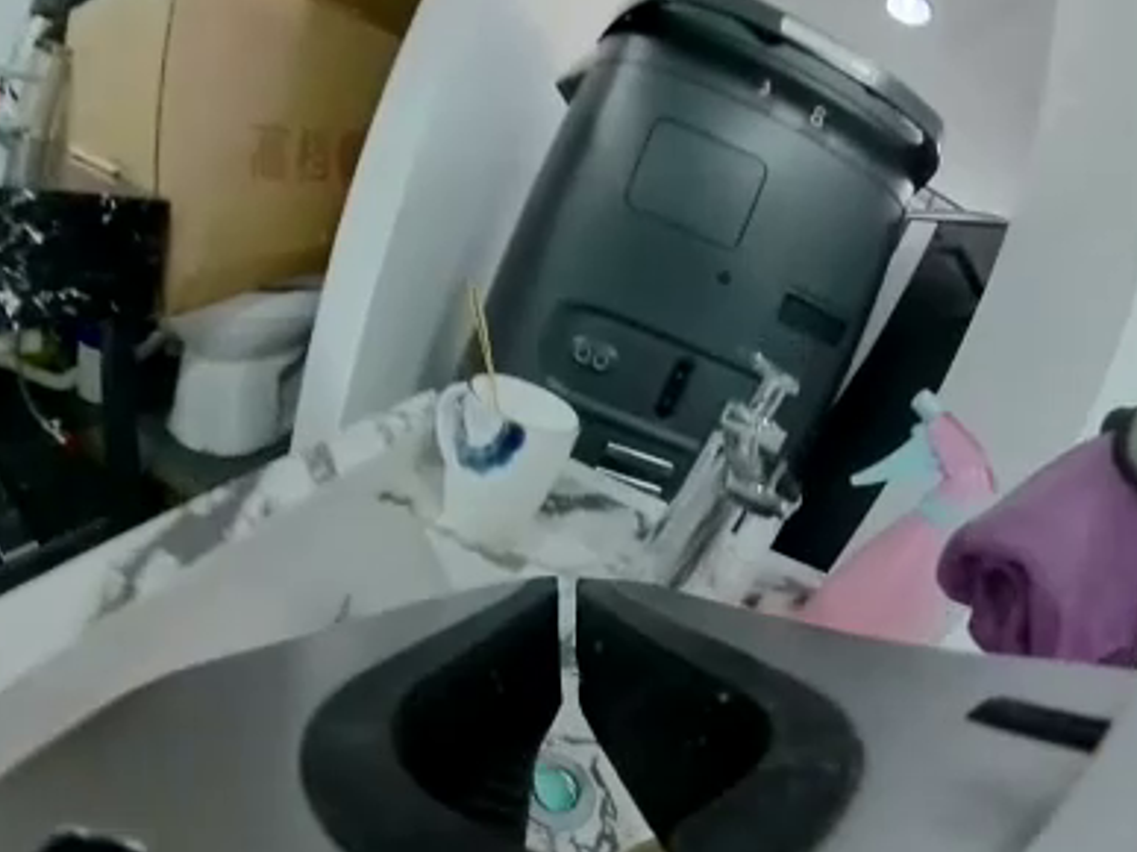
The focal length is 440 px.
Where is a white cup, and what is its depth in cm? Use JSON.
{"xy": [506, 459], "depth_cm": 24.8}
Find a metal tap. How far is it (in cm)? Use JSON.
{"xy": [735, 483], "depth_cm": 24.6}
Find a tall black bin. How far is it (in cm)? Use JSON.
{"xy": [735, 168], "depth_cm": 51.1}
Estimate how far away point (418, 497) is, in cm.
28.8
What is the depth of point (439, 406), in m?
0.313
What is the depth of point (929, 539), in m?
0.221
